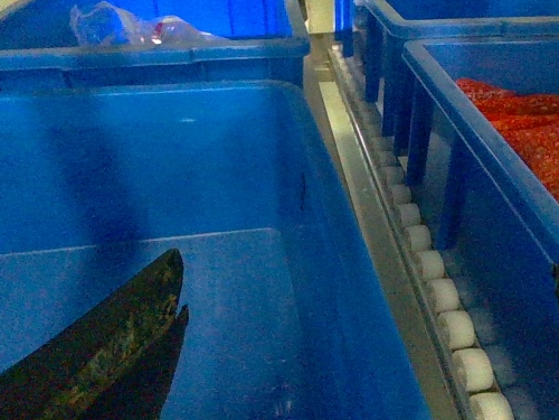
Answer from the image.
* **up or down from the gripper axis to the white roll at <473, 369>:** down
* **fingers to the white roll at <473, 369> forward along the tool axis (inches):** 6
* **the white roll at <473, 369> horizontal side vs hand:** right
